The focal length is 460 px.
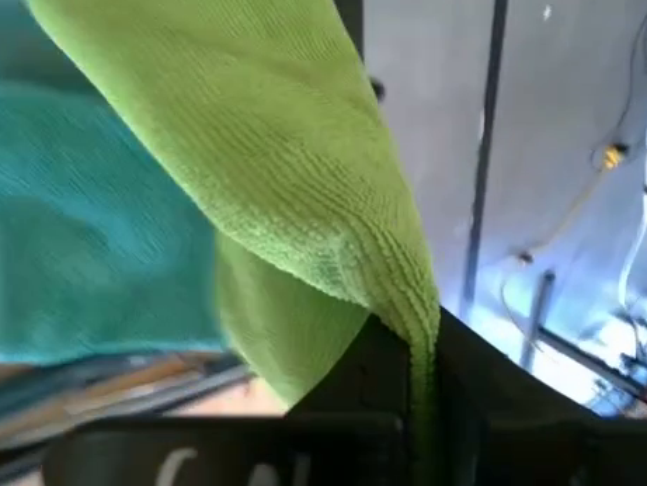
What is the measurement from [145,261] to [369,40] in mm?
1191

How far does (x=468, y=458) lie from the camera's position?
0.197ft

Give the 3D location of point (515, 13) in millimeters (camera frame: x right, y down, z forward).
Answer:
(668, -797, 1537)

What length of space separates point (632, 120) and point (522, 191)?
0.87 m

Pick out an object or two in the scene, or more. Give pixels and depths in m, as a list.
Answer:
- green towel (414, 323): 0.084 m

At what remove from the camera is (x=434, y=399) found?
0.07m

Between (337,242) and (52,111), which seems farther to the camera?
(52,111)

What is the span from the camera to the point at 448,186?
65.87 inches

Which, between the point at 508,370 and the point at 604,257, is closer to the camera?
the point at 508,370

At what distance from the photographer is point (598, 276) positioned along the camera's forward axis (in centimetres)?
267.4

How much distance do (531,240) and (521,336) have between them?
0.61 m

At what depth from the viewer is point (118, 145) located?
0.25 meters

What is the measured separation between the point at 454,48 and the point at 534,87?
48.5 cm

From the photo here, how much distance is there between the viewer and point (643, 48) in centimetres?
203.7

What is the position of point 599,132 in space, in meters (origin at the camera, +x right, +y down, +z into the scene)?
(1.331, -0.531, 2.099)

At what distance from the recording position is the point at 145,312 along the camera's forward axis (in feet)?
0.93

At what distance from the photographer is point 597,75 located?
1923 millimetres

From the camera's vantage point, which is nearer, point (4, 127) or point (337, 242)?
point (337, 242)
